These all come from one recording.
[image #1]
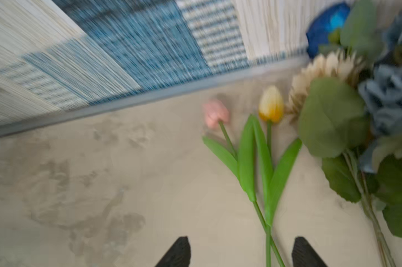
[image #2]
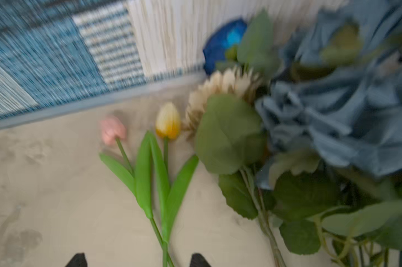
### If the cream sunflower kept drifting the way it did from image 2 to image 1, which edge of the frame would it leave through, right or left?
Right.

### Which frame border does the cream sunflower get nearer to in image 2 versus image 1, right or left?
Left.

